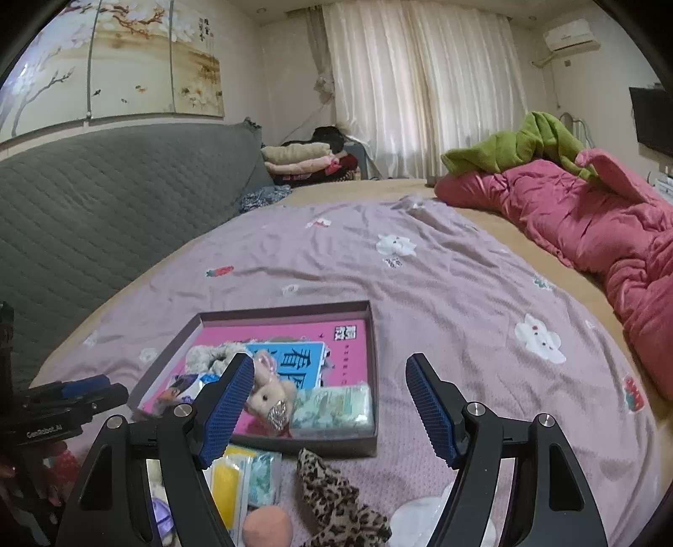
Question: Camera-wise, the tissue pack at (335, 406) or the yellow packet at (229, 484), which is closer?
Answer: Measured from the camera, the closer of the tissue pack at (335, 406) and the yellow packet at (229, 484) is the yellow packet.

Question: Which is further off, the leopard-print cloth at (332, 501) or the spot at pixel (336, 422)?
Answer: Seen from the camera, of the leopard-print cloth at (332, 501) and the spot at pixel (336, 422) the further one is the spot at pixel (336, 422).

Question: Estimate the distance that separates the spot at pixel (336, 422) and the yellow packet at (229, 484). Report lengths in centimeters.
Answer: The spot at pixel (336, 422) and the yellow packet at (229, 484) sit about 10.8 centimeters from each other.

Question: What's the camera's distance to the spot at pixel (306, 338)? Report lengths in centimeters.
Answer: The camera is separated from the spot at pixel (306, 338) by 36.7 centimeters.

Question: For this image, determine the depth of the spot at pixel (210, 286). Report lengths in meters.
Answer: Seen from the camera, the spot at pixel (210, 286) lies at a depth of 0.546 meters.

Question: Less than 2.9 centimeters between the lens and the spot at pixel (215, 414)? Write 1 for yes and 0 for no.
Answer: 0

